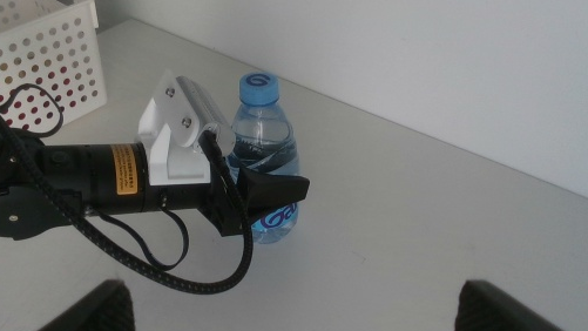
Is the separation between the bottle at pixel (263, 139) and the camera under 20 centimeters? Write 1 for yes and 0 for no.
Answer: 0
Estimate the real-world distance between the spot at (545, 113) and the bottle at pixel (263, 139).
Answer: 30.3 centimeters
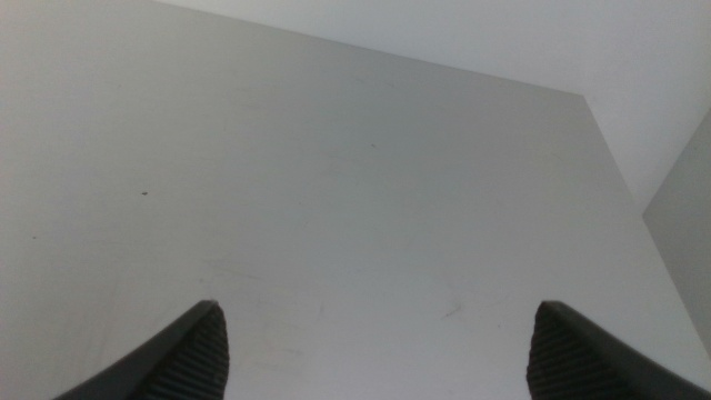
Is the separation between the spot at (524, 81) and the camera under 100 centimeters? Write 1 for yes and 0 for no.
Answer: 1
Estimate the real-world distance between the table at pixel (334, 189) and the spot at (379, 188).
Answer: 3.6 centimeters
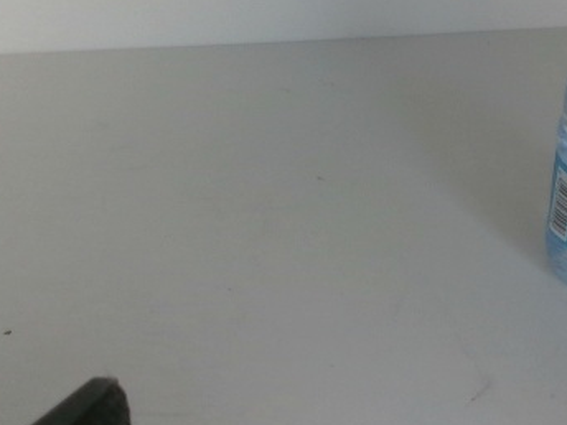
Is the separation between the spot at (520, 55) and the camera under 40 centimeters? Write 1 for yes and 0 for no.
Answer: 0
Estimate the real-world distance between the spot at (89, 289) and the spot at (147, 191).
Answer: 8.9 centimeters
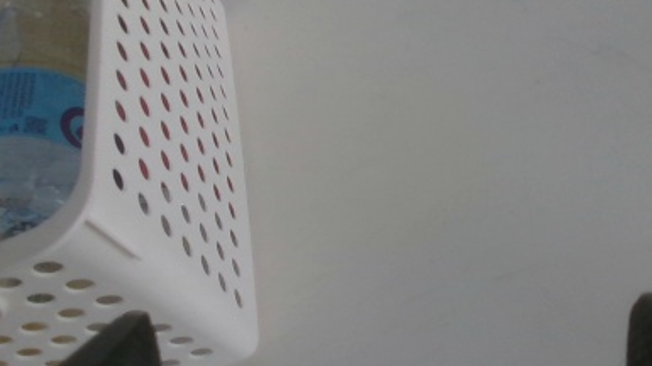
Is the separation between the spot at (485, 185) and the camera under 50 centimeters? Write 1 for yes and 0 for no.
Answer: 1
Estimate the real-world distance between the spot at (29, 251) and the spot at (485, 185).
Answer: 18.9 centimeters
